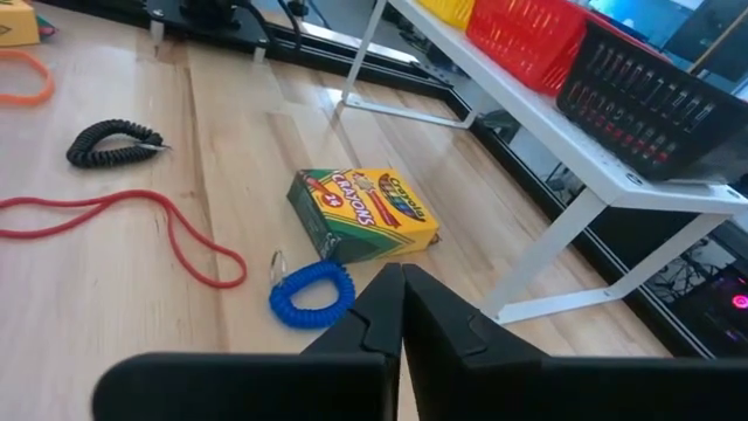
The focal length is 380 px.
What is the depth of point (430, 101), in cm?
59.6
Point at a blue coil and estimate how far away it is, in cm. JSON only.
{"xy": [299, 317], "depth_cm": 21.4}
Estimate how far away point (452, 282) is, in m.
0.301
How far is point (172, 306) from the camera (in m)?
0.196
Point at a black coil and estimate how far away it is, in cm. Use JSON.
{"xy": [87, 158], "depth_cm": 23.5}
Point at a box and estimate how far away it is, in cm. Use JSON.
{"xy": [367, 220], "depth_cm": 26.9}
